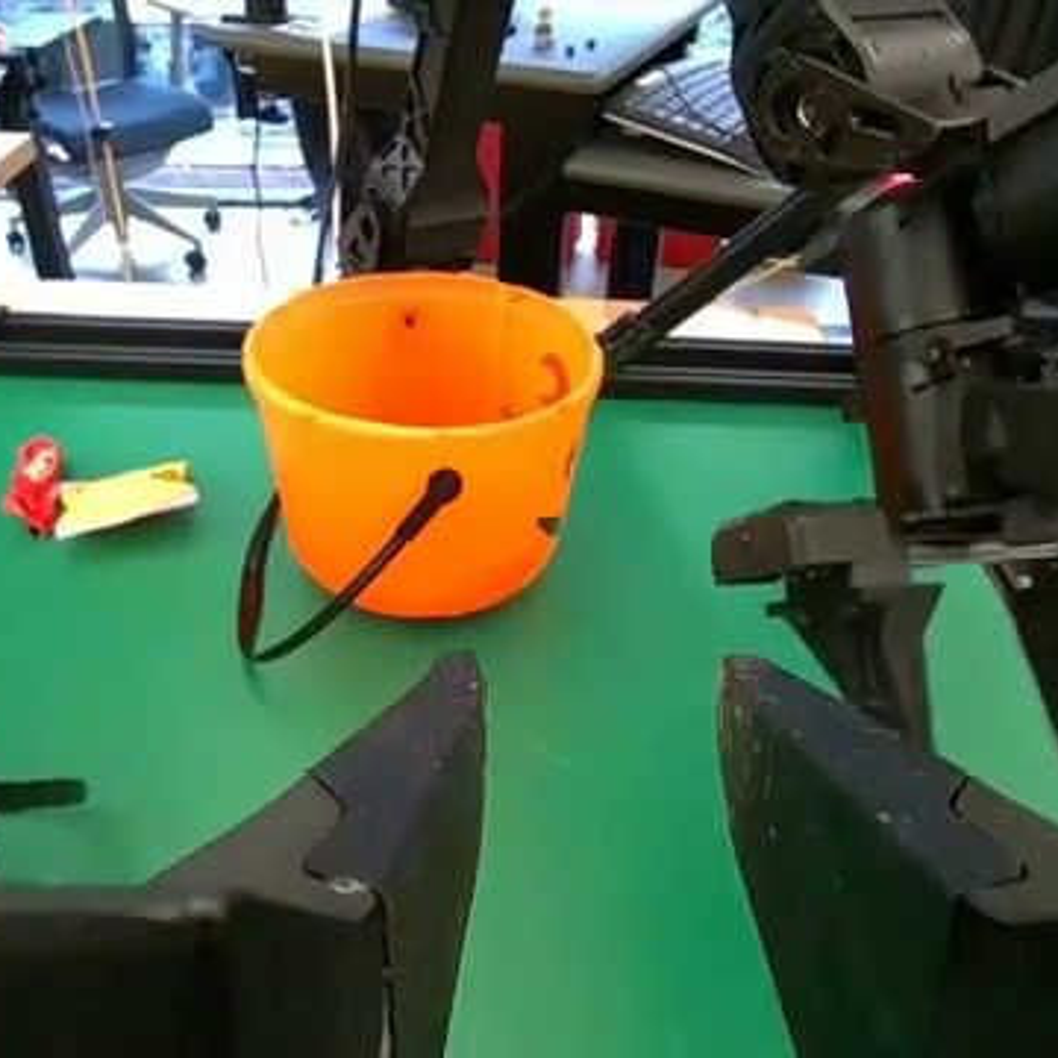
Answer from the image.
Q1. Tell me how wide the orange bucket at x=421, y=371 is.
A1. Approximately 0.148 m

Q2. depth from camera for the orange bucket at x=421, y=371
A2. Approximately 0.572 m

